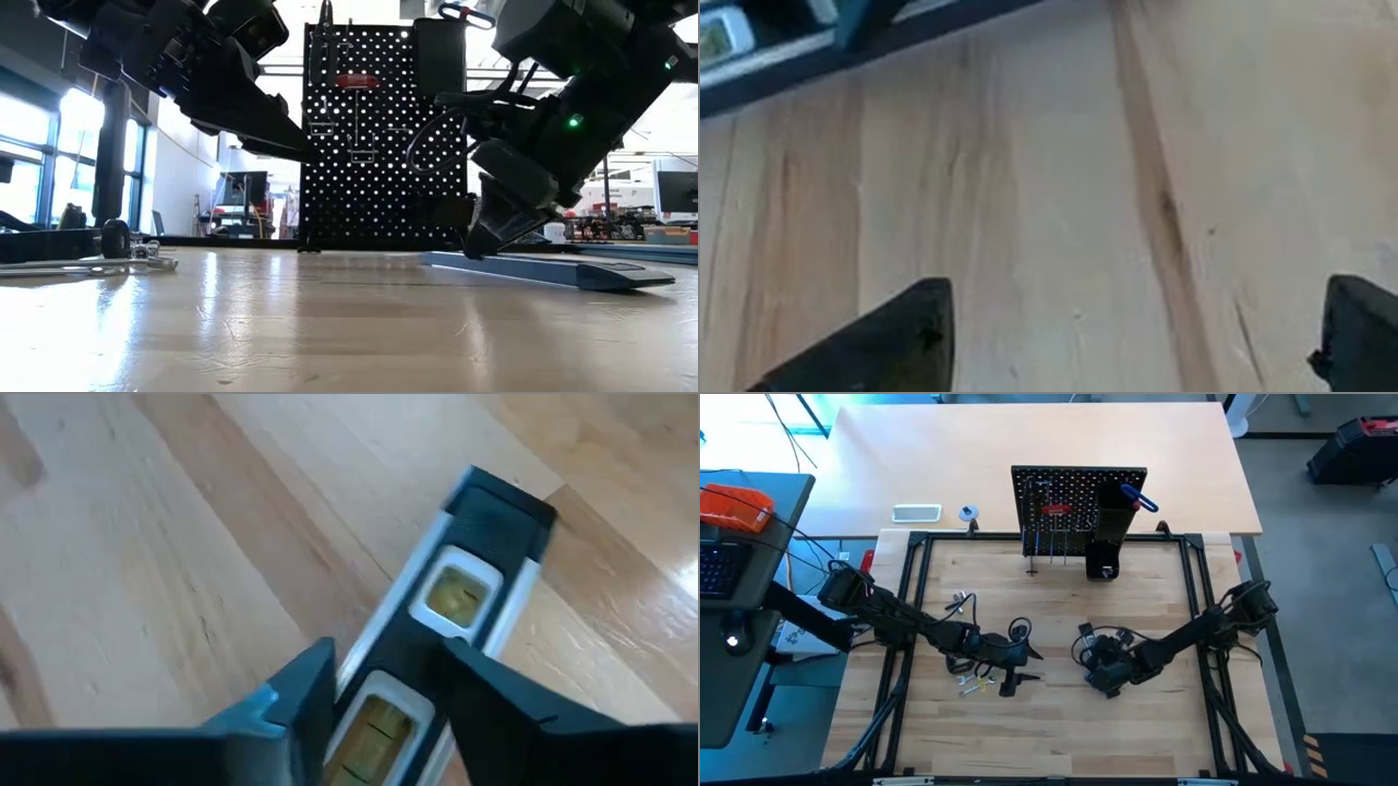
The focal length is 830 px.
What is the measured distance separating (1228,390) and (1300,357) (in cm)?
2.1

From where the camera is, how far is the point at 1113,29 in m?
0.271

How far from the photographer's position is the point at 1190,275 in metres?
0.217

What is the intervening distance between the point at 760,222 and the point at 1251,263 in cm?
13.4

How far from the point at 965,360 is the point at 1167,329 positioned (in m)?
0.051

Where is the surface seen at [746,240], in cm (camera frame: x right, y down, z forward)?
(-8.1, 1.2, 22.6)

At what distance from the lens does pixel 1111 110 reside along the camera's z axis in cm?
25.1

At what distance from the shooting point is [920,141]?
0.804 ft

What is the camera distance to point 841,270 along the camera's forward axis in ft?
0.722

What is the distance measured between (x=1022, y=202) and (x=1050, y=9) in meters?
0.079

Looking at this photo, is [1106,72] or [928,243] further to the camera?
[1106,72]

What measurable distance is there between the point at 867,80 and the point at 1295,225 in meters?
0.137

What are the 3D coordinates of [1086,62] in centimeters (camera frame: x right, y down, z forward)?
(1.2, -4.3, 26.2)

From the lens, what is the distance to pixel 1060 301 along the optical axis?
214mm

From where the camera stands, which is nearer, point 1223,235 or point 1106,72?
point 1223,235

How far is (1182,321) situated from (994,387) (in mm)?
50

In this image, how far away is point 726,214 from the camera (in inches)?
9.10

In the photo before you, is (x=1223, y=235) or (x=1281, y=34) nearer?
(x=1223, y=235)

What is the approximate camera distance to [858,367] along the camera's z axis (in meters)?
0.077

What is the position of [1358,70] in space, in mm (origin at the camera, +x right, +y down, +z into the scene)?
(99, -40, 259)

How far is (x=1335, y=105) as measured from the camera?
0.251 metres
